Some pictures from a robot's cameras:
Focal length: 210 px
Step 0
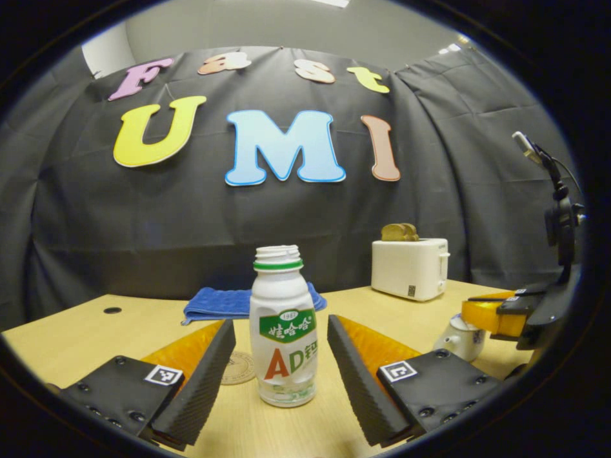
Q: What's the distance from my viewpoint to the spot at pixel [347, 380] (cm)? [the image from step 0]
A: 8.5 cm
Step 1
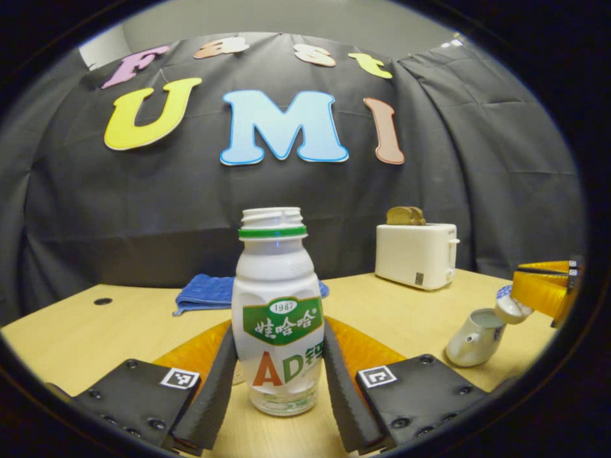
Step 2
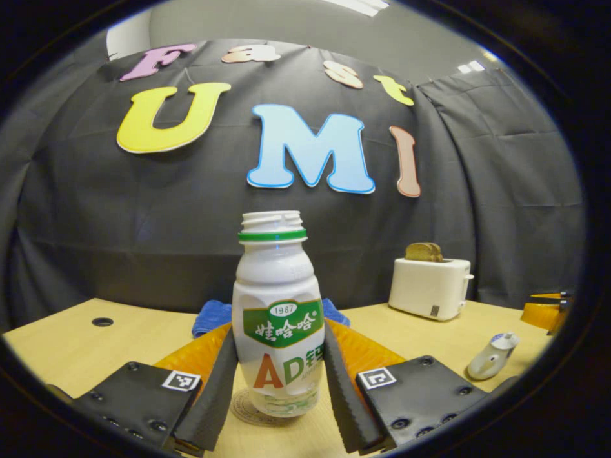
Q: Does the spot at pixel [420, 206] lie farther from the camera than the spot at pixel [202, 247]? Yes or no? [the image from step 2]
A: yes
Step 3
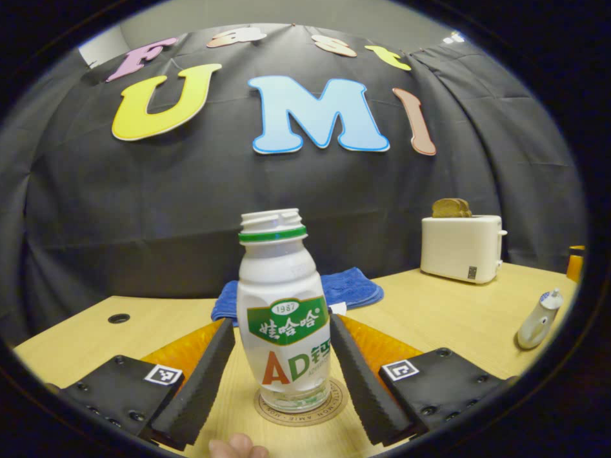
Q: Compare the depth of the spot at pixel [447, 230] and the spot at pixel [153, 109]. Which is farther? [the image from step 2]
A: the spot at pixel [447, 230]
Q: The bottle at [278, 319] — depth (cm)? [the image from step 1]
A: 9.9 cm
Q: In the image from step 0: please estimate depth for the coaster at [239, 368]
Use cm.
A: 23.8 cm
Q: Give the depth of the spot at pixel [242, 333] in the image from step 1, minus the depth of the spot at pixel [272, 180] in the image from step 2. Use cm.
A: -44.7 cm
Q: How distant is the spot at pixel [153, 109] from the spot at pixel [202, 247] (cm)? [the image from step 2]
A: 56.9 cm
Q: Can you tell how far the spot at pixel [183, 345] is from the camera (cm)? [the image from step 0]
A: 9.2 cm
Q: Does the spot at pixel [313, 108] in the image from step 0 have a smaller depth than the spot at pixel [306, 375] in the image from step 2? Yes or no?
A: no
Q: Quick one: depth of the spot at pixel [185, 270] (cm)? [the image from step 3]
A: 45.4 cm
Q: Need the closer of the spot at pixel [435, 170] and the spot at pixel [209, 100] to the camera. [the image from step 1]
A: the spot at pixel [209, 100]
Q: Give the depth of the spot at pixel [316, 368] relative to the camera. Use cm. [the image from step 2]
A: 11.4 cm
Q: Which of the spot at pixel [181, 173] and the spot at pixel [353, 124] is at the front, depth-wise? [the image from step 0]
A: the spot at pixel [181, 173]
